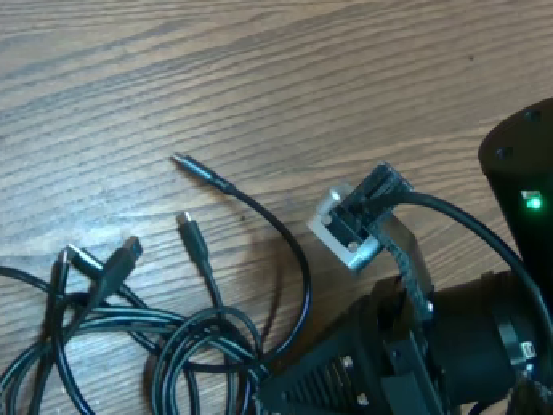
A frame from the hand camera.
how far is pixel (436, 183) from pixel (545, 396) in real life
[A] 6.5 inches [B] 28.6 inches [C] 13.7 inches
Answer: C
Which sits closer to the camera, pixel (436, 183) or pixel (545, 396), in this frame?
[A] pixel (436, 183) [B] pixel (545, 396)
Answer: B
Which of these two is further from the camera: pixel (393, 104), pixel (121, 31)?
[A] pixel (393, 104) [B] pixel (121, 31)
Answer: A
Has pixel (366, 404) got more than 15 inches of space between it and the camera?
[A] Yes [B] No
Answer: B
How far is pixel (483, 103) located from pixel (393, 104)?
[A] 5.7 inches [B] 3.9 inches
Answer: B
